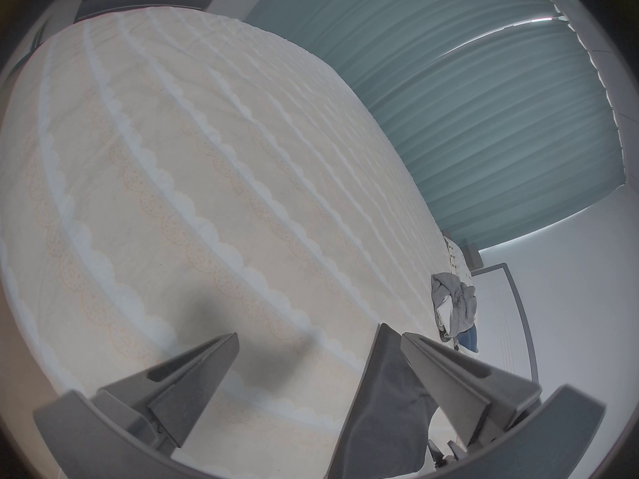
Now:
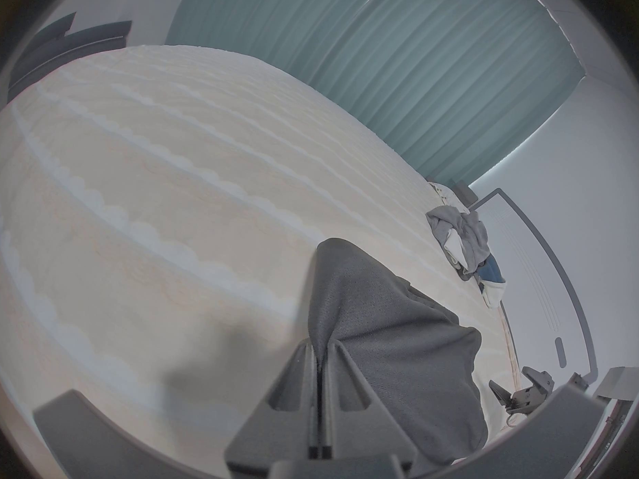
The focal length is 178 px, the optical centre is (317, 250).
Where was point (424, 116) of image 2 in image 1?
[462, 175]
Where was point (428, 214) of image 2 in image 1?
[433, 276]
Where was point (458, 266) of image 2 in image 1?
[441, 328]
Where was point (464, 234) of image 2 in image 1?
[457, 304]
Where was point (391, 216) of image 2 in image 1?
[405, 278]
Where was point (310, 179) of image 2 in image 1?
[361, 241]
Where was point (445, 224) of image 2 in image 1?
[444, 290]
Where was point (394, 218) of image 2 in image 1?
[407, 280]
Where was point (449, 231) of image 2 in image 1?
[446, 297]
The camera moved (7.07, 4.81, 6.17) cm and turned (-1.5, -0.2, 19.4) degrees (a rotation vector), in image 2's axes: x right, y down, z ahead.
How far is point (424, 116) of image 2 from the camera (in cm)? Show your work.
In image 1: (462, 175)
Lens distortion: too large to triangulate
Depth by eye ≈ 106.4 cm
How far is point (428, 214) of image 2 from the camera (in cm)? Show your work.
In image 1: (433, 276)
Lens distortion: too large to triangulate
Depth by eye ≈ 49.7 cm
